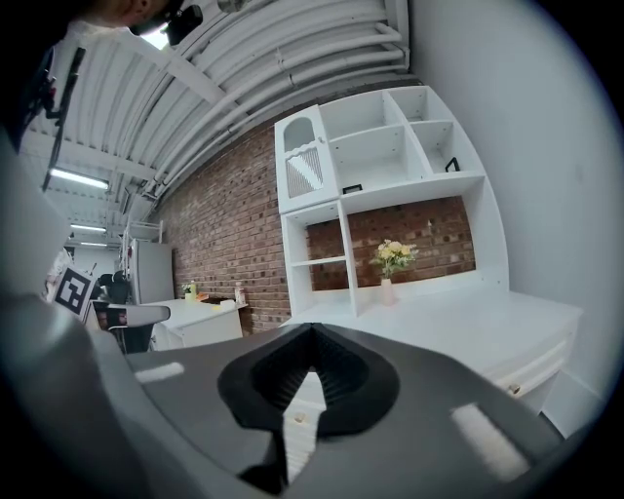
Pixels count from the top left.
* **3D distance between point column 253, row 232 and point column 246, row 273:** 0.34 m
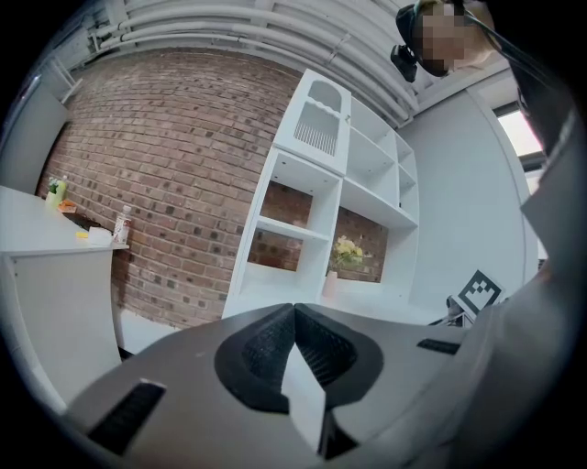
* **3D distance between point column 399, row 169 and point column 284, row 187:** 0.73 m
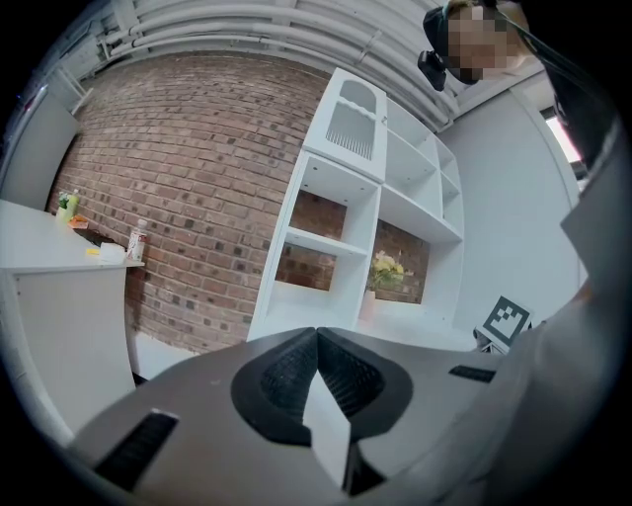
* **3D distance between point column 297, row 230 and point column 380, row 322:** 0.51 m
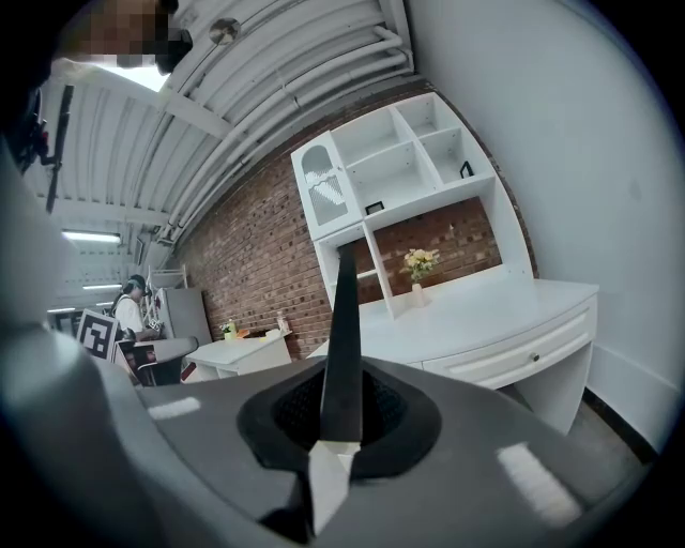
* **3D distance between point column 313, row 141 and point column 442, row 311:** 1.17 m
